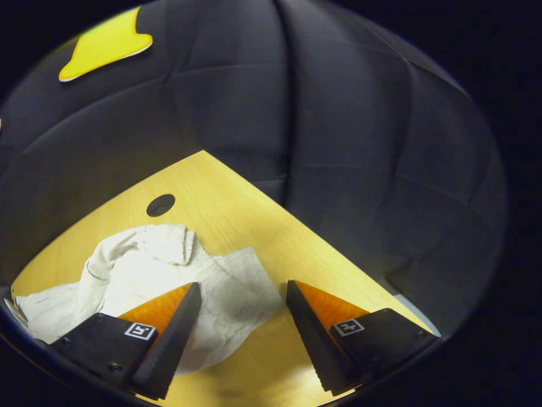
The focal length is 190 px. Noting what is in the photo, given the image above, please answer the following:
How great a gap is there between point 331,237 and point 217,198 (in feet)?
1.330

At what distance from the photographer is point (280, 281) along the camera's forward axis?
14.2 cm

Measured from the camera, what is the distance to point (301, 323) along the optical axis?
0.091 meters

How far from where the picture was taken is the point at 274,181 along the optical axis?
1.677 ft

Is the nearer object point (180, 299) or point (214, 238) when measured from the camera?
point (180, 299)

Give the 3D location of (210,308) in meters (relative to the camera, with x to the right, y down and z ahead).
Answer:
(-0.042, 0.092, 0.111)

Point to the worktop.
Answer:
(271, 362)

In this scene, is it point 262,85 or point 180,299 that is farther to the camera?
point 262,85

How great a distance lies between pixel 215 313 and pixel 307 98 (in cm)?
46.5

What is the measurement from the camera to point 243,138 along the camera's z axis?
16.98 inches

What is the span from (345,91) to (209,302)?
46.8 centimetres

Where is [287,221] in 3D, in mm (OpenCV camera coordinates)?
(19, 22, 198)

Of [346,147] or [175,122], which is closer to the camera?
[175,122]

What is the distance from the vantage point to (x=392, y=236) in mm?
425

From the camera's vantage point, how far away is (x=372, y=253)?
48.7cm

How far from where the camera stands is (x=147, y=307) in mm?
74

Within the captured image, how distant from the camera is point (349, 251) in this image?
519 mm
